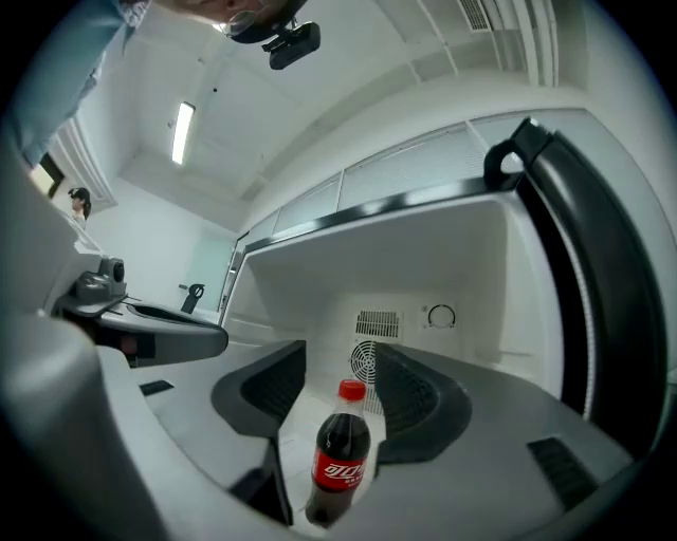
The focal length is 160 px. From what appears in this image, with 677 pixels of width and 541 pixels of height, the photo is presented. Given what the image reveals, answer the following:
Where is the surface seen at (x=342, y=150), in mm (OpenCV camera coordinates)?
(21, -1251, 1558)

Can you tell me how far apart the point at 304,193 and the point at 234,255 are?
262.4 cm

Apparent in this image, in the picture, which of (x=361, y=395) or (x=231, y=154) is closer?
(x=361, y=395)

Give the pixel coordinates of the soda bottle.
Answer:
[341, 458]

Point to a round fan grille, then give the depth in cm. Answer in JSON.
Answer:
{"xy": [365, 365], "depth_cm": 28.1}

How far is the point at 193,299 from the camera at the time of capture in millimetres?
1192

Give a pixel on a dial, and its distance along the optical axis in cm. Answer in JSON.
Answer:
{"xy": [441, 316], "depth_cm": 24.9}

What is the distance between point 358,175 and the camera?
124.0 centimetres

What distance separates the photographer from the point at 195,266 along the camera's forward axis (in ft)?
9.089

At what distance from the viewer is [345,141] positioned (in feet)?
5.254

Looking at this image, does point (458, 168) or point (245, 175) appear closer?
point (458, 168)

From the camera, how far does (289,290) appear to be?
0.346m

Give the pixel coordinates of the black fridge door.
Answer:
[592, 276]

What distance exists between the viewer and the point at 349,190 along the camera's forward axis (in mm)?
1244

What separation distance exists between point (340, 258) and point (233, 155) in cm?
361.6

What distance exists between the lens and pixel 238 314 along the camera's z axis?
0.255 m

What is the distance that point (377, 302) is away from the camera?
329 mm

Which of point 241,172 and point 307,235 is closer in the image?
point 307,235

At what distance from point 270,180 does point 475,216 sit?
3838 mm

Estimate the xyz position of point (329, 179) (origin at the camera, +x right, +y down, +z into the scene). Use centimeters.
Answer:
(-10.9, -85.4, 150.8)

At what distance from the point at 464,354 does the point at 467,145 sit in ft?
3.781
